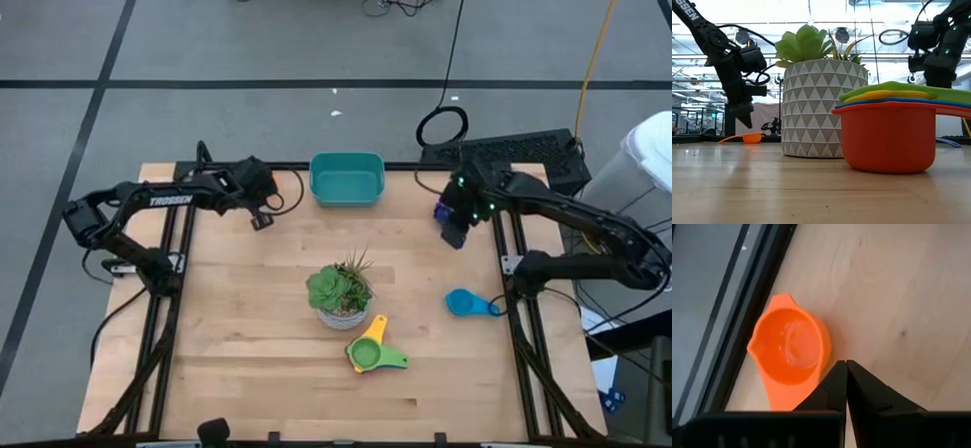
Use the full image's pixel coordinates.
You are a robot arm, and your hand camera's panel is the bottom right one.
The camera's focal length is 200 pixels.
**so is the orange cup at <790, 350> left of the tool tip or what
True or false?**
True

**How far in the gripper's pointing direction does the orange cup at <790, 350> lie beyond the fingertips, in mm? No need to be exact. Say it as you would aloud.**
Sixty-one millimetres

